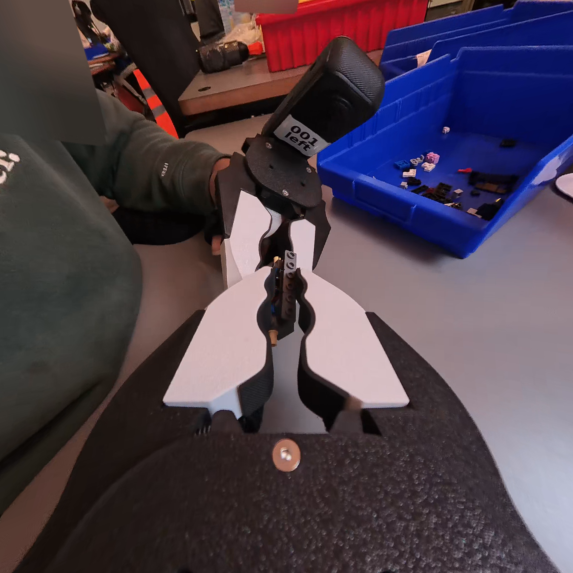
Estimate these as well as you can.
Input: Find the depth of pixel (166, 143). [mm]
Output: 320 mm.
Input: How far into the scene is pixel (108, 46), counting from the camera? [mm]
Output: 3012 mm.
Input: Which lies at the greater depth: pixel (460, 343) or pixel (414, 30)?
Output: Pixel (414, 30).
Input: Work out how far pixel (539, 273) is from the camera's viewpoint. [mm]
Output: 218 mm.
